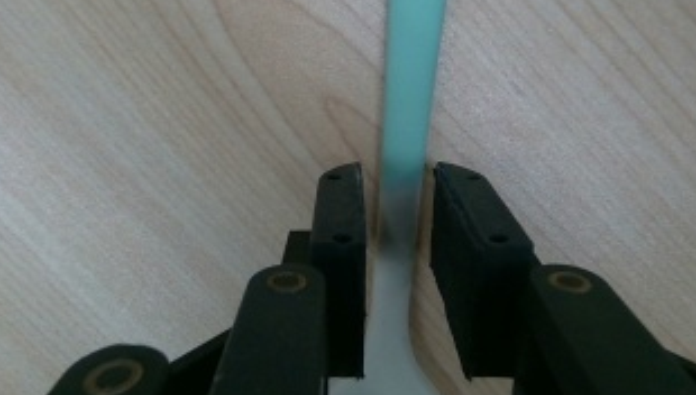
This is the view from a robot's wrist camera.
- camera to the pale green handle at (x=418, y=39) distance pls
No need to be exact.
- 105 mm
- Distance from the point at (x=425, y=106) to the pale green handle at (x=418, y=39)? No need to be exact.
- 15 mm
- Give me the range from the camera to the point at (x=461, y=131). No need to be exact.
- 113 mm
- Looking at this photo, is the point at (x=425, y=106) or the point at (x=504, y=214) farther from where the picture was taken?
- the point at (x=425, y=106)
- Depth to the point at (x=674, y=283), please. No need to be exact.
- 118 mm
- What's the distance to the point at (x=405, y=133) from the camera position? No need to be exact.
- 111 mm
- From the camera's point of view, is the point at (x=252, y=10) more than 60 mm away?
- yep
